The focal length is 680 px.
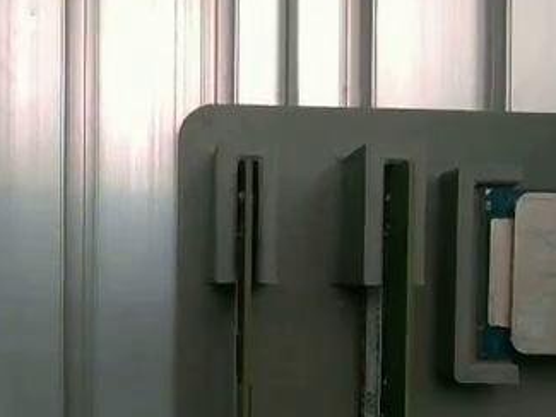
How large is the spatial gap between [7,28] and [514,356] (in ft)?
0.545

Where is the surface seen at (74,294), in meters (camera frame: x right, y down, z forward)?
(-0.058, 0.024, 0.185)

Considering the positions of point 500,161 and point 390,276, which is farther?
point 500,161

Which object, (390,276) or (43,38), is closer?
(390,276)

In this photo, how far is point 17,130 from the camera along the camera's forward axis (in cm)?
18.6

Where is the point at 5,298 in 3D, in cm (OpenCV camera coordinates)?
(-7.6, 2.5, 18.0)

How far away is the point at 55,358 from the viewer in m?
0.180

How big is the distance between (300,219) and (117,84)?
0.210 ft

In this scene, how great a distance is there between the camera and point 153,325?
7.26 inches

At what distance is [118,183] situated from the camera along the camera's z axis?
7.40 inches

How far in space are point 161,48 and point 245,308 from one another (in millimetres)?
79

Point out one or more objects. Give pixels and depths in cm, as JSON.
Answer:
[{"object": "ram", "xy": [243, 313], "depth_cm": 16.9}, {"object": "grey holder", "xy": [308, 381], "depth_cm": 18.5}]

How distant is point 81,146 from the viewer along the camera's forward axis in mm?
189

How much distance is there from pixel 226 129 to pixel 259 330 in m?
0.057

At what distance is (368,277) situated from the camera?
0.168 meters

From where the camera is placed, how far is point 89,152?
19.0 cm

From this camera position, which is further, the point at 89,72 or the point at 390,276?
the point at 89,72

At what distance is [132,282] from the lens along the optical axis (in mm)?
185
